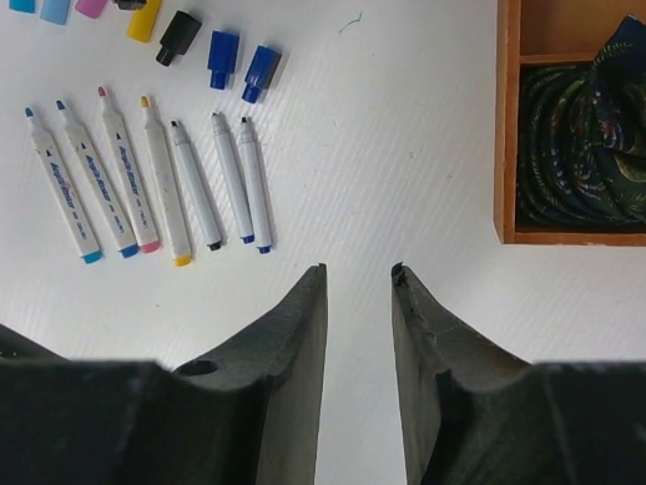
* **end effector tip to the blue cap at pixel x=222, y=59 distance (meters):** 0.195
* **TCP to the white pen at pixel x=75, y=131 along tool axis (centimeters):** 16.3
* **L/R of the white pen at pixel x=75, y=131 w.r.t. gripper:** left
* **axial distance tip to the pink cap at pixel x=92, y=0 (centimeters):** 21.0
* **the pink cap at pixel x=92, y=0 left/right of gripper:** left
